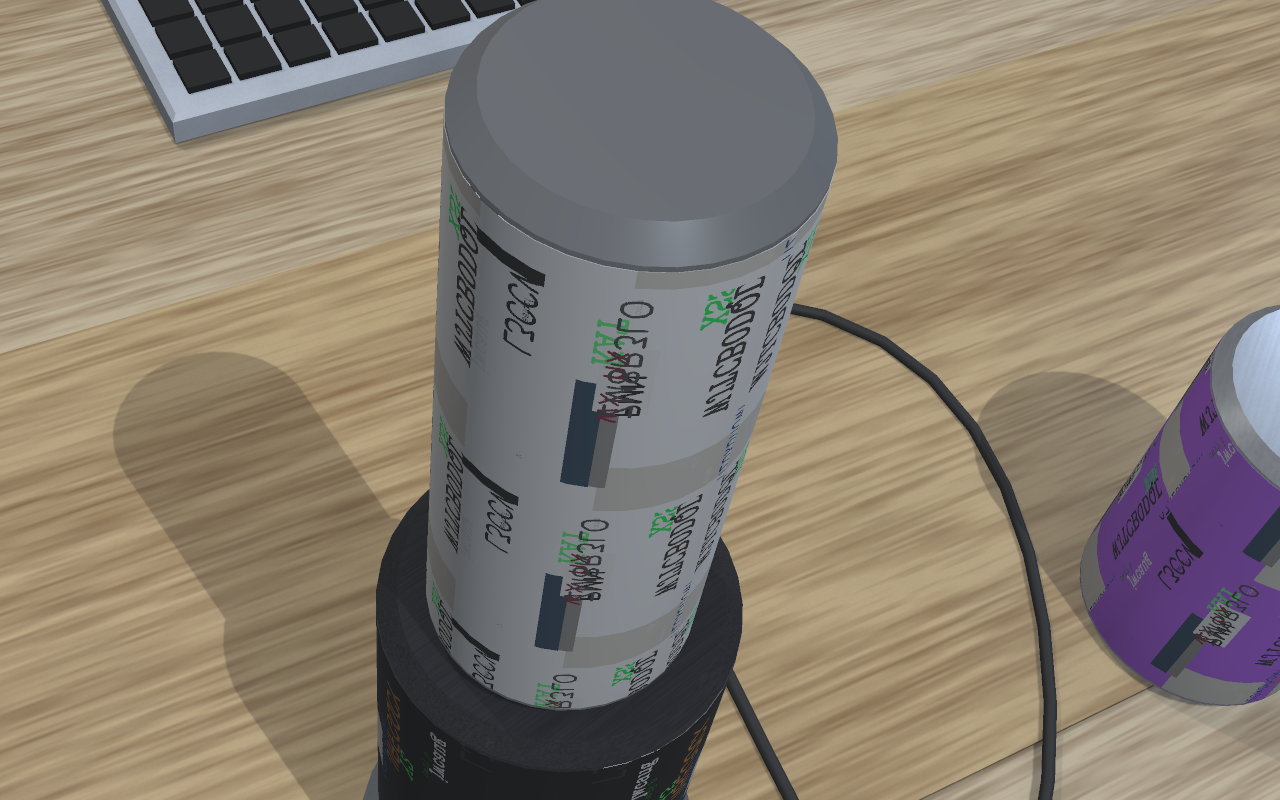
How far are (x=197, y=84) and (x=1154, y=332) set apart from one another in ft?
1.165

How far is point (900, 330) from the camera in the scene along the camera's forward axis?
0.564m

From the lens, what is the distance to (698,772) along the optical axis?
45.5 cm

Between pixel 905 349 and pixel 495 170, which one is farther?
pixel 905 349

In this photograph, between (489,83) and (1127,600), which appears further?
(1127,600)

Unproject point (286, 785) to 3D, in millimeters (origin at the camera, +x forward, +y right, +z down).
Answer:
(438, -97, 105)

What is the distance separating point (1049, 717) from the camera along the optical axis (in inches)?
18.73

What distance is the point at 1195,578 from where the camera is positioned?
0.447 m

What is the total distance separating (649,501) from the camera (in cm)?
24.3

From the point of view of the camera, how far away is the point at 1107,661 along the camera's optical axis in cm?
49.4

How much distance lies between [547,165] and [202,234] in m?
0.379

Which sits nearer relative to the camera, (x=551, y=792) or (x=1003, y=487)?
(x=551, y=792)

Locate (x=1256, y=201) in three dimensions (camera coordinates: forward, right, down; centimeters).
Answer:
(62.7, 24.2, -7.8)

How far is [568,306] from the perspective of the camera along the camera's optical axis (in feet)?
0.678

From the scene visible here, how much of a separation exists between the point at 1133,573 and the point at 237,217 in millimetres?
320

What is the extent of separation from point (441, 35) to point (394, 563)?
1.102ft

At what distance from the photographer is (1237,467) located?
1.366ft

